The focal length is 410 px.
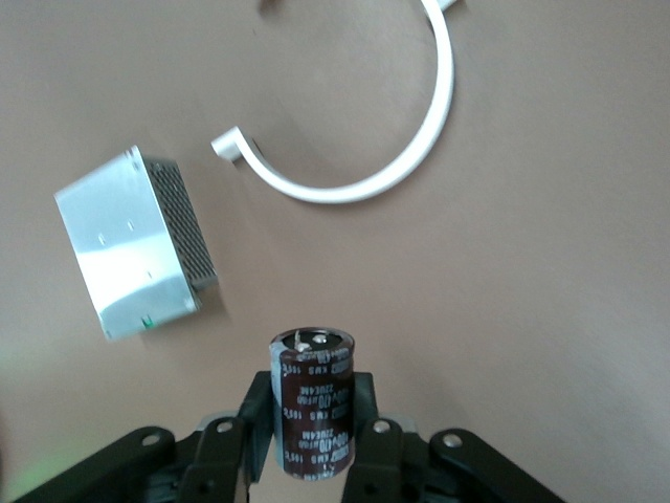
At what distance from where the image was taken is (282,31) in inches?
11.74

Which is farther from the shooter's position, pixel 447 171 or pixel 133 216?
pixel 133 216

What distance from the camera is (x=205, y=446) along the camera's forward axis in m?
0.108

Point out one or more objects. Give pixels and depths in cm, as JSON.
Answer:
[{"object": "dark brown capacitor", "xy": [311, 398], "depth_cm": 13.4}, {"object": "silver perforated box", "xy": [134, 243], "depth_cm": 31.6}]

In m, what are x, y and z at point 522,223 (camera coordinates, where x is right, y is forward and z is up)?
(0.120, 0.264, 0.021)

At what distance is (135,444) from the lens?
10.7cm

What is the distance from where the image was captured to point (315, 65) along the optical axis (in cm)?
29.3

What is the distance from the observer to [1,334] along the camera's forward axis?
429mm

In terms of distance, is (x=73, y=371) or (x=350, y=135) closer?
(x=350, y=135)

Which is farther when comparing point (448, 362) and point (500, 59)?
point (448, 362)

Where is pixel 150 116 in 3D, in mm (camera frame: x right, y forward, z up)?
(-160, 342, 118)

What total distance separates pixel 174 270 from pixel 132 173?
0.268ft

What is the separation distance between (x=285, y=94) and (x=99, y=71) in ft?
0.595

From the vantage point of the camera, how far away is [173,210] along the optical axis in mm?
319

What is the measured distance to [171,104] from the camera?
1.099ft

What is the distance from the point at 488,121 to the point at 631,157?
0.086 metres

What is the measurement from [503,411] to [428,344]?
68 millimetres

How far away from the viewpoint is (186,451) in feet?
0.374
